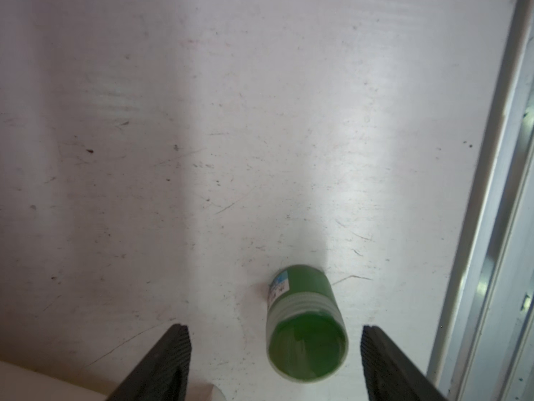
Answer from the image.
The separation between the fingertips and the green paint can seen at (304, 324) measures 12 mm.
